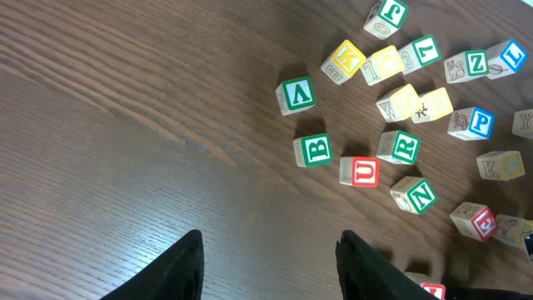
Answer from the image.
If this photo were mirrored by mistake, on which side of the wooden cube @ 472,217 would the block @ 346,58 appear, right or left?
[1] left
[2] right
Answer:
2
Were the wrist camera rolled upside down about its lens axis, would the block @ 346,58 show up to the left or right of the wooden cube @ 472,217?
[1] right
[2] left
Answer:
1
